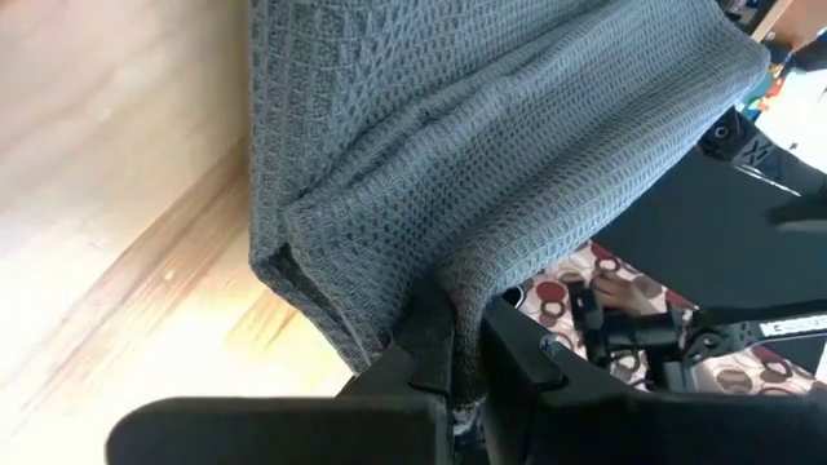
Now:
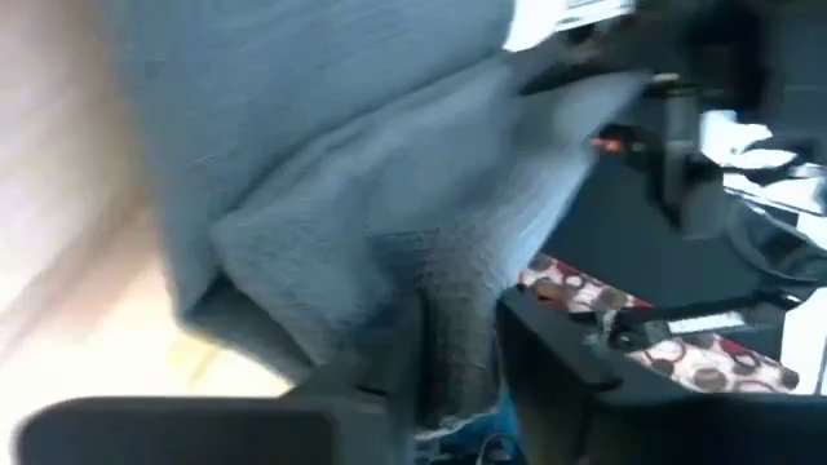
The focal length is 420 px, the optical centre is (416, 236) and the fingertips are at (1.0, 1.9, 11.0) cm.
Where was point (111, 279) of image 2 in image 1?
[215, 234]
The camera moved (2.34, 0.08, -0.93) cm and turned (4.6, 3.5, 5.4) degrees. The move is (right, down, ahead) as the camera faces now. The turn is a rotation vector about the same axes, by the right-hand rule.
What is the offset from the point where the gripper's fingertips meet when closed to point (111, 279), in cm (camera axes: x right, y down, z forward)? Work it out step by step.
Same point in image 1: (215, 234)
Lens distortion: small
Corrected for the turn = (215, 234) rotated by (-4.6, -3.5, -5.4) degrees = (184, 289)
Disparity in x = 184 - 111 = 73 px
Pixels from centre = 184 - 416 = -232 px
Depth = (focal length * move right - pixels from centre * move ahead) / disparity = (420 * 2.34 - (-232) * (-0.93)) / 73 = (982.8 - 215.76) / 73 = 767.04 / 73 = 10.5 cm
Right of the camera = (x - centre x) * depth / focal length = (111 - 416) * 10.5 / 420 = -7.6 cm
Down from the camera = (y - centre y) * depth / focal length = (279 - 236) * 10.5 / 420 = 1.1 cm
From the fingertips = (right, down, depth) - fingertips = (-7.6, 1.1, 10.5) - (1.0, 1.9, 11.0) = (-8.6, -0.8, -0.5) cm
Would closing now pinch that exact spot? no
